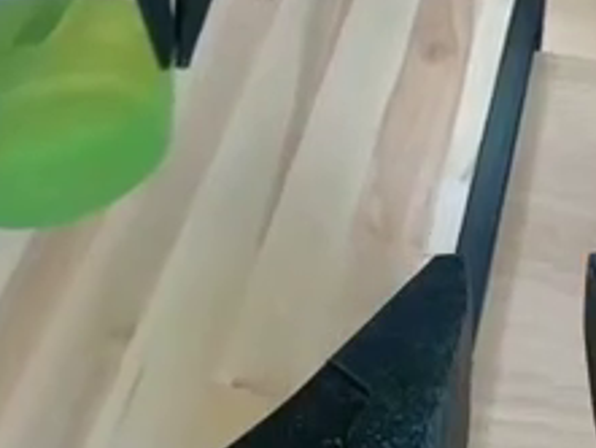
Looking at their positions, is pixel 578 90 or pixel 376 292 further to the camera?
pixel 376 292

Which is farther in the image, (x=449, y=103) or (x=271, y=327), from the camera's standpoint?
(x=449, y=103)

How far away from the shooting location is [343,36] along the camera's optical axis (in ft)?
1.907

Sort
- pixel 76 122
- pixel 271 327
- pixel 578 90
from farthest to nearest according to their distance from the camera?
pixel 271 327, pixel 76 122, pixel 578 90

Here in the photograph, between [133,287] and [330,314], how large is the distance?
4.15 inches

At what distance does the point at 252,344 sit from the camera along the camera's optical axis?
45.7 centimetres

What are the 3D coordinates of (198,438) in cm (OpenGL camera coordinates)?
(-4.4, -9.9, -43.2)

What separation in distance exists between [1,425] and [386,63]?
29.7 cm

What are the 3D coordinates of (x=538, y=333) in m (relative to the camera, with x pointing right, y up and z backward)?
(0.077, -0.035, -0.274)

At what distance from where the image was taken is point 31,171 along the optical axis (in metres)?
0.354

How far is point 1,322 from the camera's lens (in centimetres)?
48.4

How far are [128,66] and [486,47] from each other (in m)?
0.265

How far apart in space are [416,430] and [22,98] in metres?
0.343

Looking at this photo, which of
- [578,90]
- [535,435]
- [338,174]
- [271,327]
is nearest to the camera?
[535,435]

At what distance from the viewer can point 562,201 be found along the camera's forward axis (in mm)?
302

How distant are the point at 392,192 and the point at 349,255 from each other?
0.048 m

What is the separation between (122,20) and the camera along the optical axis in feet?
1.290

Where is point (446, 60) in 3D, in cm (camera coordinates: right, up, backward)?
(9.6, 10.5, -55.7)

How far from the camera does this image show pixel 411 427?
6.6cm

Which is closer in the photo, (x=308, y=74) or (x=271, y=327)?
(x=271, y=327)

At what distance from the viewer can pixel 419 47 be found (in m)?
0.566

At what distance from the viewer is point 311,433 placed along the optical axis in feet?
0.217
